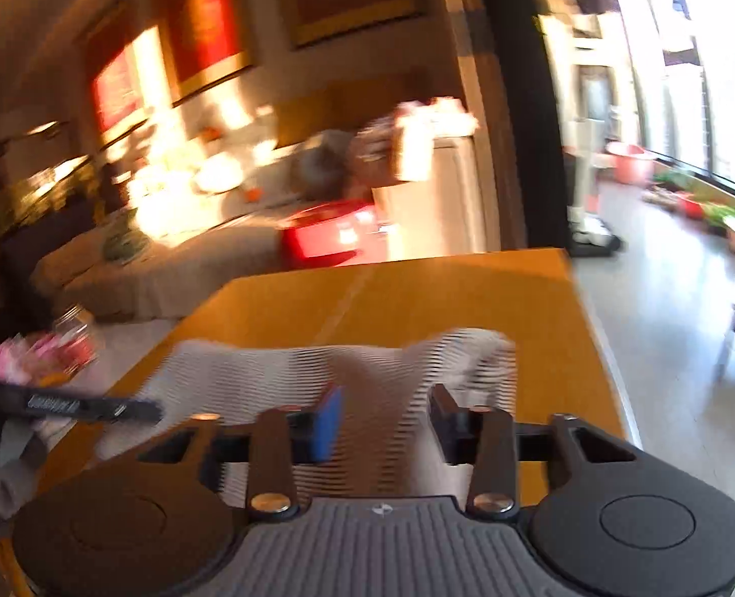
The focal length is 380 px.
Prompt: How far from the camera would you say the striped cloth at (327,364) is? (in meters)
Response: 0.28

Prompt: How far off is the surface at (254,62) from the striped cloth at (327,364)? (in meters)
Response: 2.02

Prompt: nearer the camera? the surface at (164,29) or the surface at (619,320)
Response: surface at (619,320)

